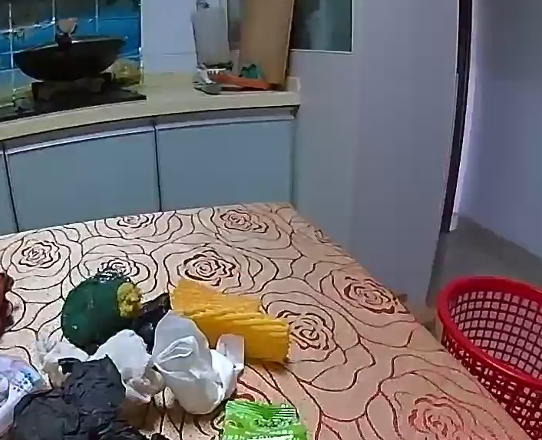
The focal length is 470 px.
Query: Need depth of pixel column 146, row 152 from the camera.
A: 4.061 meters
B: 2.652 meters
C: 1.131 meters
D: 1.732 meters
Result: C
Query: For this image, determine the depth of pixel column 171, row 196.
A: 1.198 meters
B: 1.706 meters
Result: A
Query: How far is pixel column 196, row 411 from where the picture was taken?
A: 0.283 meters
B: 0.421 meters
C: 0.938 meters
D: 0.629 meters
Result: A
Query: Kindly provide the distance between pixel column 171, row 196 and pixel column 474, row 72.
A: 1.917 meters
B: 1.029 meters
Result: A
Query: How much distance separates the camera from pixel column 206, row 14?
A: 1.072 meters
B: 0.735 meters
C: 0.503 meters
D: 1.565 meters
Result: D
